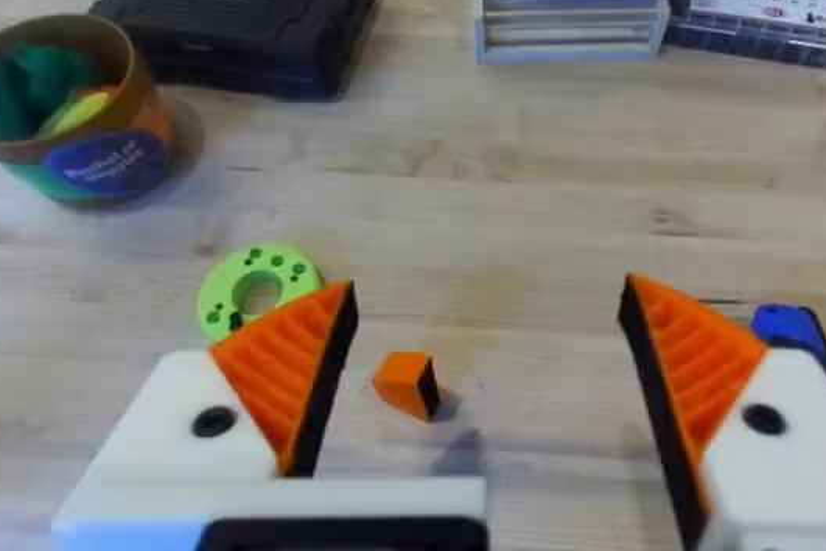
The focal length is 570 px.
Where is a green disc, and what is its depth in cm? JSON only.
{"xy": [262, 263], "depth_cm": 43.6}
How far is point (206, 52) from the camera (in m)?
0.507
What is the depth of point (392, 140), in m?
0.519
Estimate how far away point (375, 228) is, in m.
0.475
